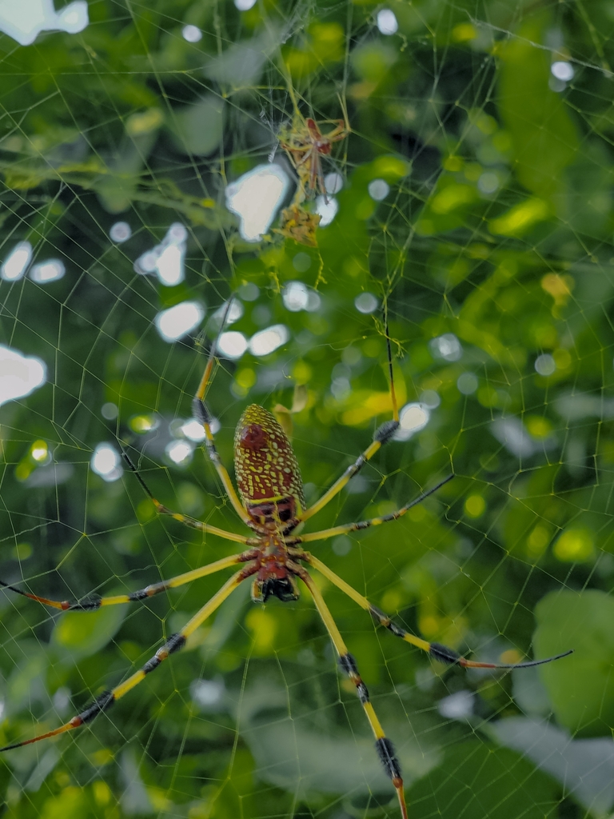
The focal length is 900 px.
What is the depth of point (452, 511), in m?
0.592
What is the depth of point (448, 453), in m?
0.572
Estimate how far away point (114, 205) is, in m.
0.601
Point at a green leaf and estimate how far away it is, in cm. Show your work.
Location: (535, 109)
Edge pixels: (521, 26), (548, 195)
Size in the image = sqrt((548 - 521)^2 + (195 - 26)^2) = 171 px
Actual size: about 10.0 cm
Depth = focal length * actual size / size in the image = 900 * 10.0 / 171 = 52.6 cm
